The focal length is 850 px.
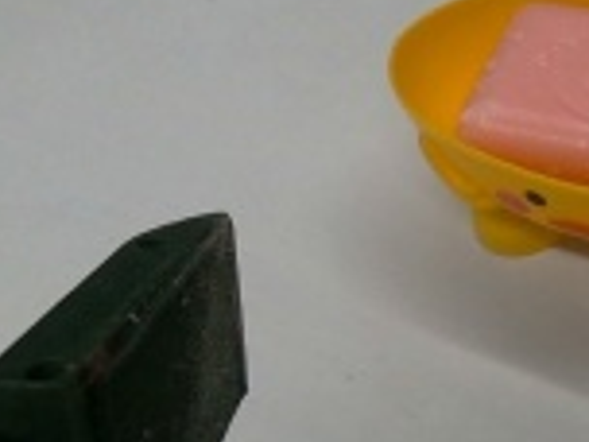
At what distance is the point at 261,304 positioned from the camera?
0.27 meters

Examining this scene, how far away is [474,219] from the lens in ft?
0.82

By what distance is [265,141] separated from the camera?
308 millimetres

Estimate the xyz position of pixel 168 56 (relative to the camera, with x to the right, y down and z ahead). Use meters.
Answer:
(-0.048, -0.066, 0.356)

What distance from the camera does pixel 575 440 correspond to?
20.5cm

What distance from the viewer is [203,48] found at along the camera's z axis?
352 mm

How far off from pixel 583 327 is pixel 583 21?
0.08m

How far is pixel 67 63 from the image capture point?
375 mm

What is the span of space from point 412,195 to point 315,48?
8.8 cm

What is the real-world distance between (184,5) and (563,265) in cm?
21.1

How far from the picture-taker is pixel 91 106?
1.154ft

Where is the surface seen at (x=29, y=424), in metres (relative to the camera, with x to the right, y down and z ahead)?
(-0.019, 0.016, 0.069)

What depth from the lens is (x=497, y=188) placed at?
203 mm

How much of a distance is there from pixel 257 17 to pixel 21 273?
133 mm

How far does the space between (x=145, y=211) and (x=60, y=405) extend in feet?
0.79

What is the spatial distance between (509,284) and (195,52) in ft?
0.57

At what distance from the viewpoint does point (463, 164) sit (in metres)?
0.21

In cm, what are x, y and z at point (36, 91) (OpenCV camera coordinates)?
(-10.0, -5.2, 36.9)
